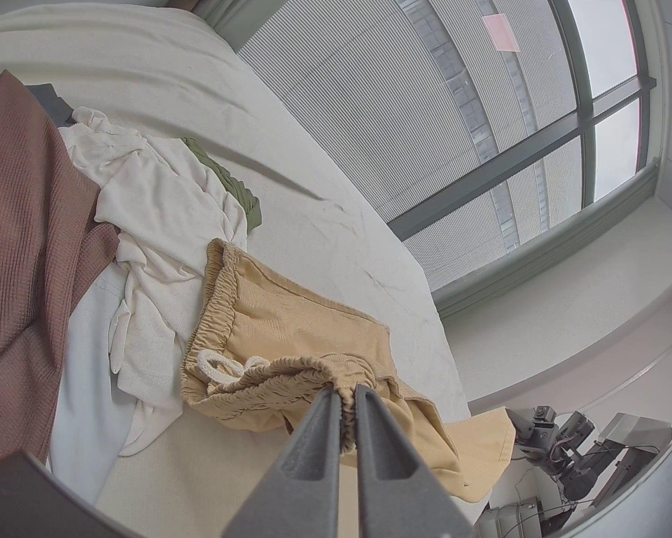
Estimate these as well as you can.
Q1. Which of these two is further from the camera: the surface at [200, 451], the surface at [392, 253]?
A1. surface at [392, 253]

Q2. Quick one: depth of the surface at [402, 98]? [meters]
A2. 1.007

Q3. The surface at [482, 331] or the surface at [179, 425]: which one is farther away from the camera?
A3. surface at [482, 331]

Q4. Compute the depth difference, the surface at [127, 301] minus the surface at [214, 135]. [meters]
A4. -0.223

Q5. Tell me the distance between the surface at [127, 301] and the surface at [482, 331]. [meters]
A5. 2.255

